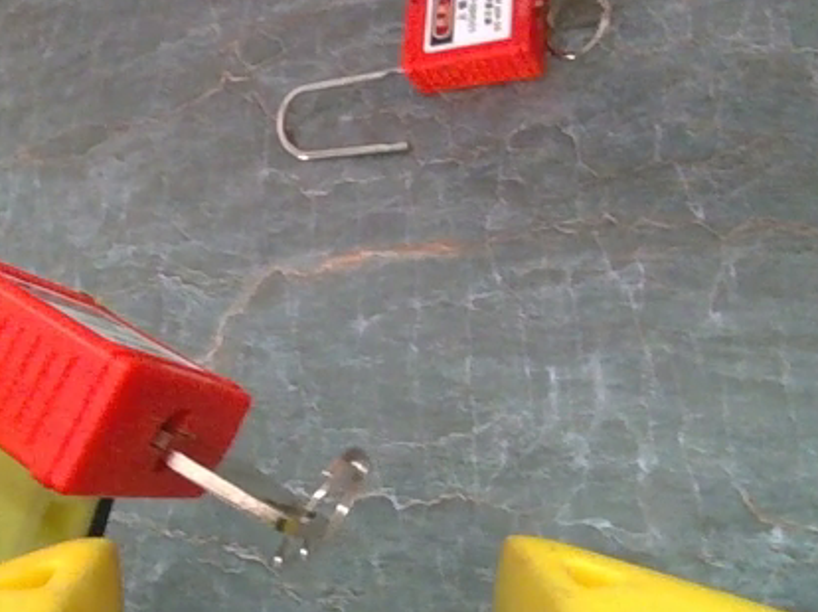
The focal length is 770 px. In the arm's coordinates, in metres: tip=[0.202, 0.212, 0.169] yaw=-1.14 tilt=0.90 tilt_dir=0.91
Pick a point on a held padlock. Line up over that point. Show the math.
Held padlock: pixel (72, 380)
Going straight down, the gripper lands at: (581, 552)
Offset right in the image ≈ -0.027 m
Offset up in the image ≈ 0.025 m
Image right, in the arm's axes = (cos(yaw), sin(yaw)) = (cos(-1.14), sin(-1.14)) = (0.418, -0.909)
Image up, in the arm's axes = (-sin(yaw), cos(yaw)) = (0.909, 0.418)
Move = offset right × image right + offset up × image up = -0.027 × (0.418, -0.909) + 0.025 × (0.909, 0.418) = (0.011, 0.035) m
Target = tip + move = (0.202, 0.212) + (0.011, 0.035) = (0.213, 0.247) m
Distance to move = √(0.011² + 0.035²) = 0.037 m
Already lined up (within 0.02 m)? 0.037 ≥ 0.02, so no
